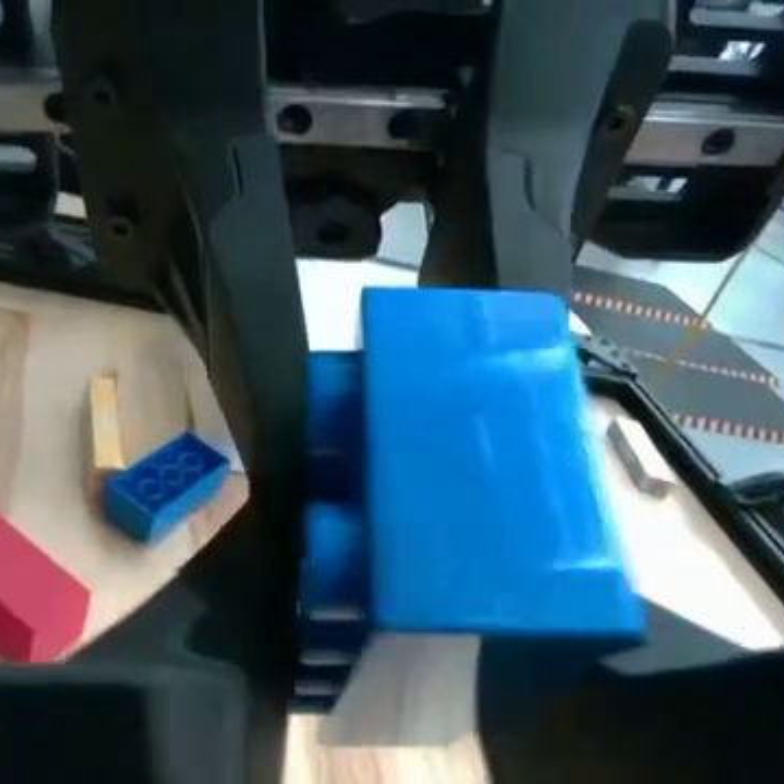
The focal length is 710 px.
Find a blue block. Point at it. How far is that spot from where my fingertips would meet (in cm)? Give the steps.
Where the fingertips would meet: pixel (374, 516), depth ≈ 10.9 cm
Blue block: pixel (164, 488), depth ≈ 35.0 cm
Ahead = object depth − fingertip depth = 35.0 − 10.9 = 24.1 cm
Right of the fingertips ≈ -8.1 cm
Down from the fingertips ≈ 2.7 cm
Distance = √(ahead² + right² + down²) = √(24.1² + (-8.1)² + 2.7²) = 25.6 cm
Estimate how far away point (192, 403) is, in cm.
44.4
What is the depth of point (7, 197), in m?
0.145
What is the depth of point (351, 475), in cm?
7.6
